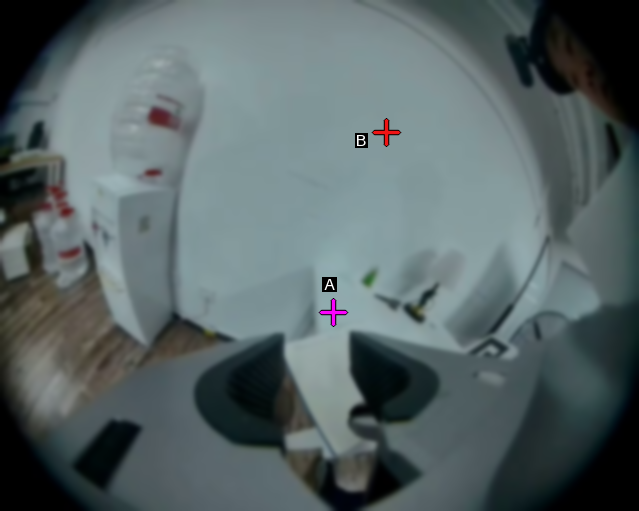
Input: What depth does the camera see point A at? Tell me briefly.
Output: Approximately 0.423 m.
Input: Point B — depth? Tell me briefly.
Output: It's about 0.465 m away.
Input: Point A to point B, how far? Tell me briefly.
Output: Best guess: 0.691 m.
